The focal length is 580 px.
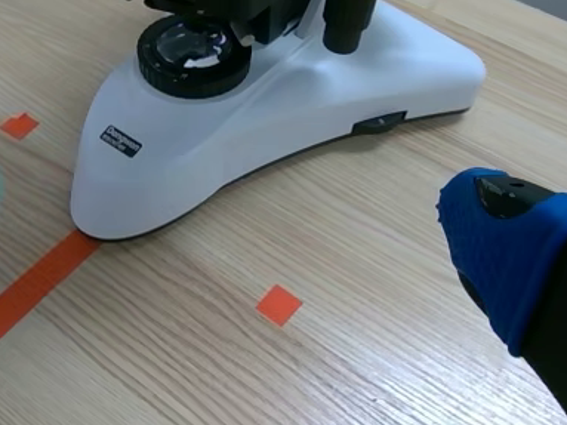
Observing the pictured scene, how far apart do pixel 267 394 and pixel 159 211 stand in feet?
0.376

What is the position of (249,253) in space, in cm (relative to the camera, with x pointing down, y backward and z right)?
(2.4, -34.9, -2.1)

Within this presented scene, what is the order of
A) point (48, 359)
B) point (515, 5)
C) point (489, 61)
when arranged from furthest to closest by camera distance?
point (515, 5) > point (489, 61) > point (48, 359)

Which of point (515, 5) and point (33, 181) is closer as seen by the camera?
point (33, 181)

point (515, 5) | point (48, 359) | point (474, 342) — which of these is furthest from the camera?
point (515, 5)

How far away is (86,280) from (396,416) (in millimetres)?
183

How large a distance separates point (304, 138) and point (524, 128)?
0.181 metres

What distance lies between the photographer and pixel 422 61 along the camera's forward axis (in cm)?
39.4

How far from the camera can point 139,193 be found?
314mm

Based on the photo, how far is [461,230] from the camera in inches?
4.48

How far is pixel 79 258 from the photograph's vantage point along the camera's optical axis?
0.335 meters

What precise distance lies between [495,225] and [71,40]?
41.9 cm

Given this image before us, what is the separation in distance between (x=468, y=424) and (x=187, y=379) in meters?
0.146

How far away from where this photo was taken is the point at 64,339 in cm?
30.7

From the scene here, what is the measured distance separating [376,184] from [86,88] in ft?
0.721

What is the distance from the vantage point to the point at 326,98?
1.178ft

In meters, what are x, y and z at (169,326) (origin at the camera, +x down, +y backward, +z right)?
(0.062, -0.318, -0.062)

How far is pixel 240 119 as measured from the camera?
0.326 m

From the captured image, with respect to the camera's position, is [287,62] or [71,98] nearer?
[287,62]

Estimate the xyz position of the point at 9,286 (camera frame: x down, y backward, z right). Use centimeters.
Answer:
(4.1, -32.0, -15.3)

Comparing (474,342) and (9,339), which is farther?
(474,342)

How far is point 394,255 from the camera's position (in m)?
0.360

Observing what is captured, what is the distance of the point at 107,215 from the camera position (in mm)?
321
